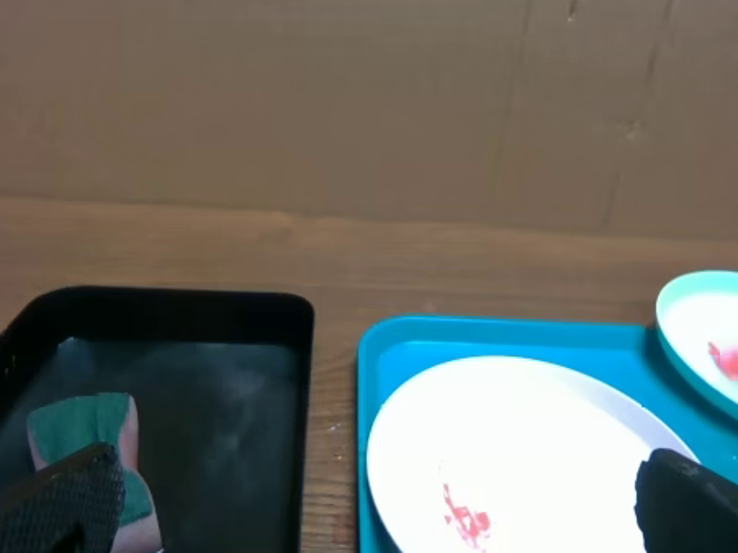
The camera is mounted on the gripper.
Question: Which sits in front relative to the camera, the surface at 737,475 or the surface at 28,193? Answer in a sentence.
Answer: In the comparison between the surface at 737,475 and the surface at 28,193, the closer to the camera is the surface at 737,475.

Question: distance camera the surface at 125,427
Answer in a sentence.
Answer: The camera is separated from the surface at 125,427 by 0.28 meters.

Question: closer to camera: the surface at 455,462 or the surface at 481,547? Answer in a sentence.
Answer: Between the surface at 455,462 and the surface at 481,547, the one closer to the camera is the surface at 481,547.

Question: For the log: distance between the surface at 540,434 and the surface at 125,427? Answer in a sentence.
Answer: The surface at 125,427 lies at a distance from the surface at 540,434 of about 0.24 meters.

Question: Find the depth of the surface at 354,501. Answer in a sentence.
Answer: The surface at 354,501 sits 0.28 meters from the camera.

